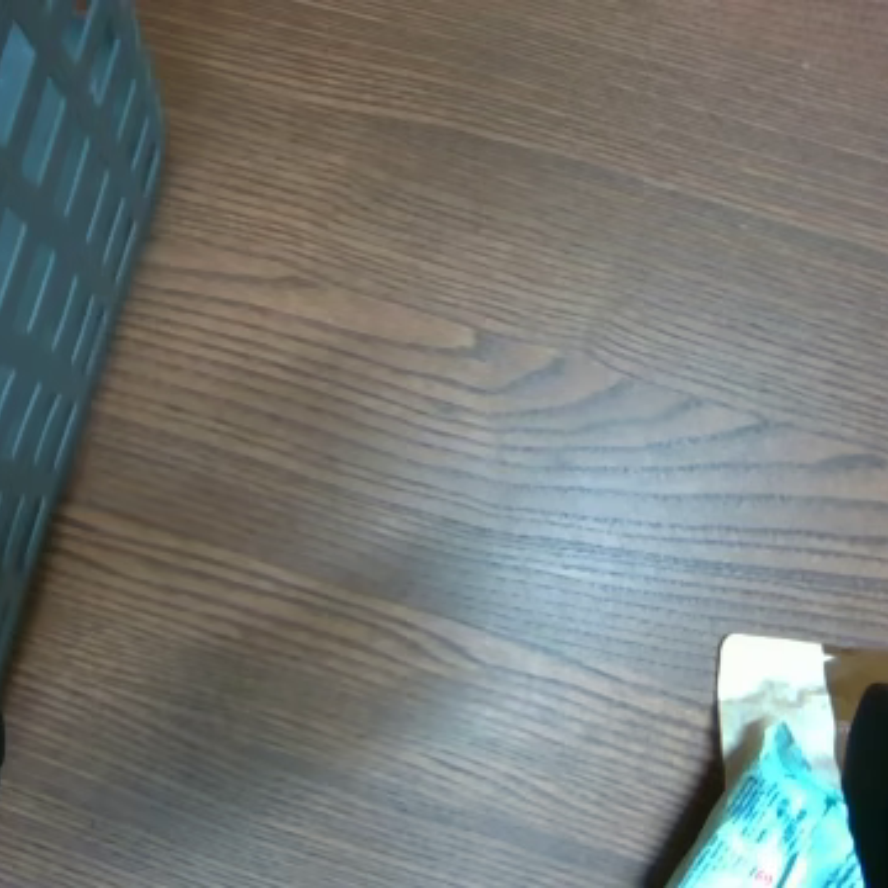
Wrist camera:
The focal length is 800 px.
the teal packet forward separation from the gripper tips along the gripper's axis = 13 centimeters.
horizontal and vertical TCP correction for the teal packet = Right 14 centimeters and down 19 centimeters.
